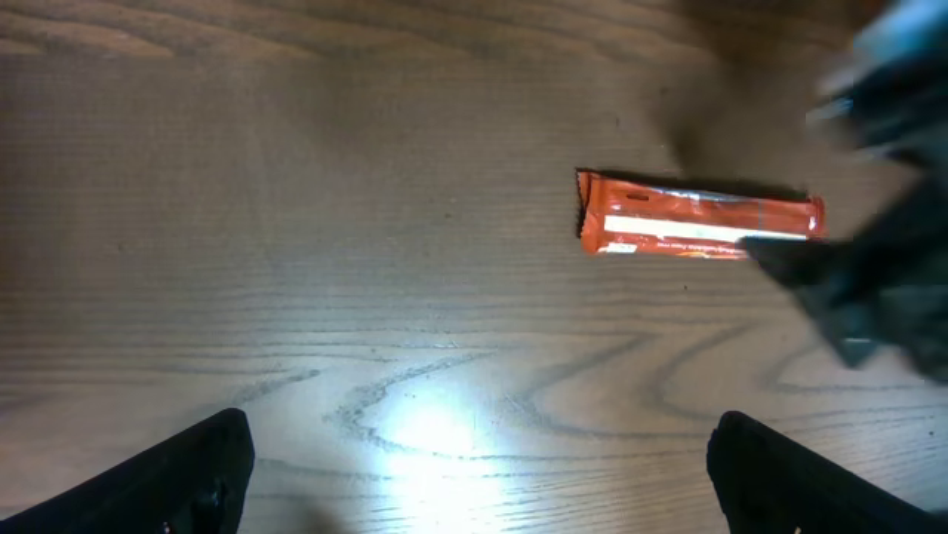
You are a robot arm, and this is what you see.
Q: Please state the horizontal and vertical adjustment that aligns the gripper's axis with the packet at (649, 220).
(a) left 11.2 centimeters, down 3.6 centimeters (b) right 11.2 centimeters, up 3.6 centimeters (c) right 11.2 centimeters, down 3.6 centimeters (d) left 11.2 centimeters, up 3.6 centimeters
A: (c)
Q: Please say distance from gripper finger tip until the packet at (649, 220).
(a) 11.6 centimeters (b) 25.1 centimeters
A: (b)
